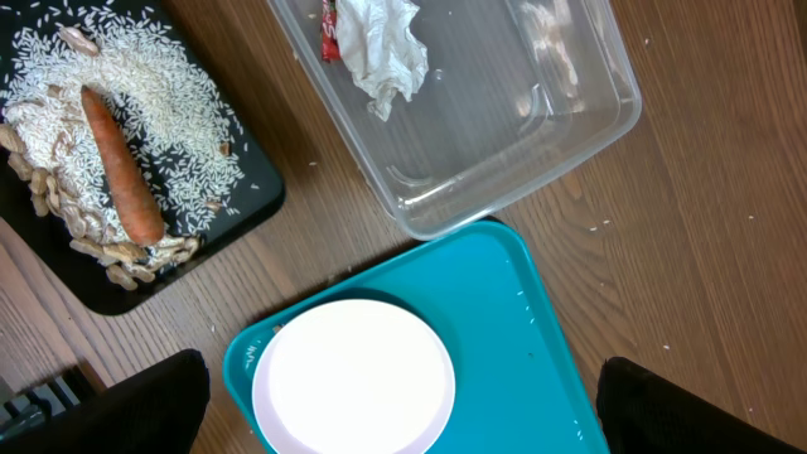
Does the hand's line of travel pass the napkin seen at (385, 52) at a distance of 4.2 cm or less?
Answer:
no
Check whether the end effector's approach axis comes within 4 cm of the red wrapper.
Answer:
no
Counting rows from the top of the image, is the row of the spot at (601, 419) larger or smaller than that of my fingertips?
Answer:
The row number is larger for the spot at (601, 419).
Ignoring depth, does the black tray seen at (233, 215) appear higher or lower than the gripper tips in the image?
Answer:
The black tray seen at (233, 215) is higher in the image.
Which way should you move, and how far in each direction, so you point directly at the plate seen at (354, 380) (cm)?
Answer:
Jog 4.7 cm left and 22.4 cm down.
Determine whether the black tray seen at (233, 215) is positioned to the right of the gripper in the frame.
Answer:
no
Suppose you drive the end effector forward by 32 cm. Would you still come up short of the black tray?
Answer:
no
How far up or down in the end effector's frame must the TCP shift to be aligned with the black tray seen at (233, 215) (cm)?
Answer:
Go 7.0 cm down.
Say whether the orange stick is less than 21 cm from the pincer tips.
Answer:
no
